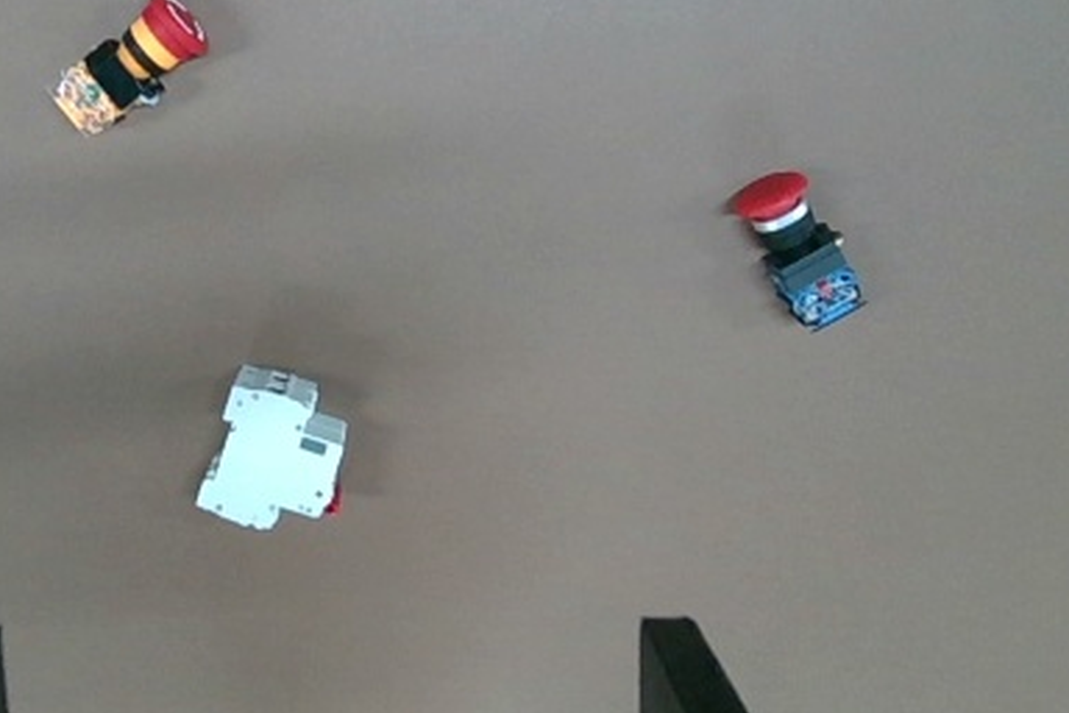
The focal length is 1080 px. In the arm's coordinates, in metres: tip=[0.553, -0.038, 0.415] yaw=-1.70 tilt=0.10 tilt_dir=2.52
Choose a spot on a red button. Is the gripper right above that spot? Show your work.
Red button: pixel (780, 190)
Going straight down, the gripper lands at: (402, 200)
Offset right in the image: about 0.191 m
Offset up in the image: about 0.009 m
Image right, in the arm's axes = (cos(yaw), sin(yaw)) = (cos(-1.70), sin(-1.70)) = (-0.129, -0.992)
Image up, in the arm's axes = (-sin(yaw), cos(yaw)) = (0.992, -0.129)
Move = offset right * image right + offset up * image up = 0.191 * (-0.129, -0.992) + 0.009 * (0.992, -0.129) = (-0.016, -0.191) m
New position = tip + move = (0.553, -0.038) + (-0.016, -0.191) = (0.537, -0.229) m
Length of the move = sqrt((-0.016)^2 + (-0.191)^2) = 0.192 m
Lined up (within 0.02 m)? 0.192 >= 0.02, so no
